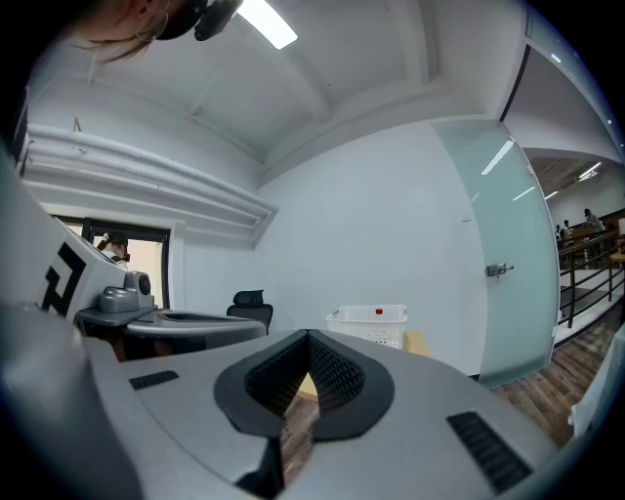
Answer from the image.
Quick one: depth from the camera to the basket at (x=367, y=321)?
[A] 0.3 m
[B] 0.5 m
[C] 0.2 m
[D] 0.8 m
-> [B]
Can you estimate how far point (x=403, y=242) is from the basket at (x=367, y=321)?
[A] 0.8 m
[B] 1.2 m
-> [A]
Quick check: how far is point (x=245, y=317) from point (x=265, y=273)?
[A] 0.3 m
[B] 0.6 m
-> [B]
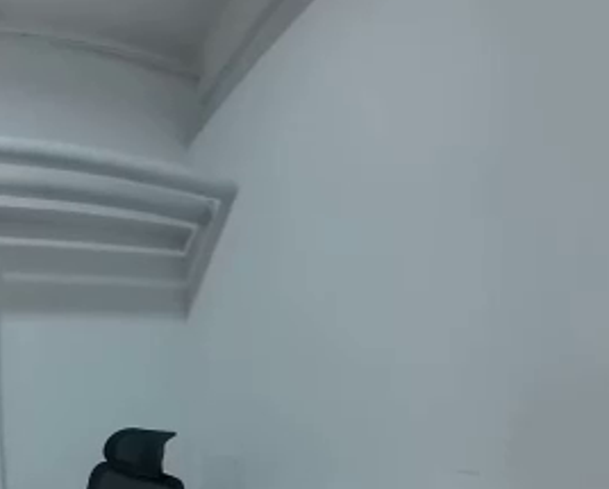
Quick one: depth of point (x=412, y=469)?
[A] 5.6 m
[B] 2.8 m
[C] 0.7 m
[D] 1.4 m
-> [C]
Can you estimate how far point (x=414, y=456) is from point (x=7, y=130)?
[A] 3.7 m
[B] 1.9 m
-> [B]
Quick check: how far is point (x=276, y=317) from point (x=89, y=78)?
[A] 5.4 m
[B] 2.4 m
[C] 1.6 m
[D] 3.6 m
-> [C]
